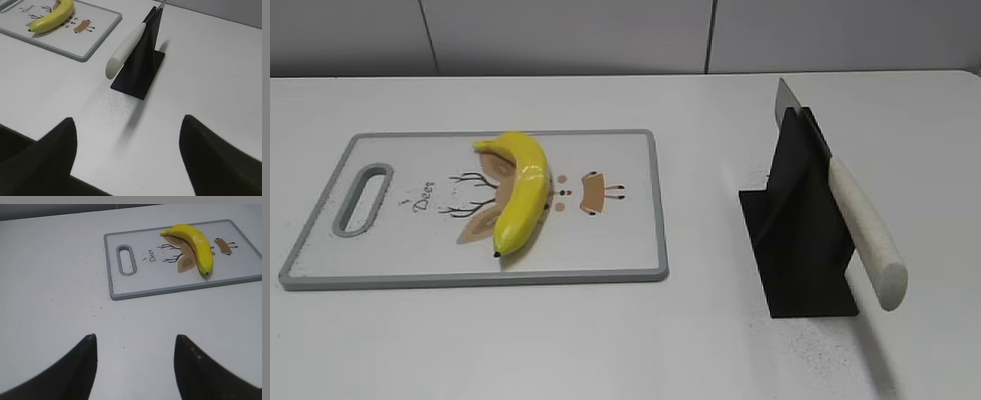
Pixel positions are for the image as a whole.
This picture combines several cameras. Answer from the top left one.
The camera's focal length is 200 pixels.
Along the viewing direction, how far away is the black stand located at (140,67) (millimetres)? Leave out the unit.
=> 411
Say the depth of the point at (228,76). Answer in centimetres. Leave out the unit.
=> 47.4
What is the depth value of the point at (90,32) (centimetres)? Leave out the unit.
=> 54.0
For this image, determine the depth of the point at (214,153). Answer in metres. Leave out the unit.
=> 0.080
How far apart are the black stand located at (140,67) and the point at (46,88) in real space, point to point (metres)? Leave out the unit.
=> 0.202
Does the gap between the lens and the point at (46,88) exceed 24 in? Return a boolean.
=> false
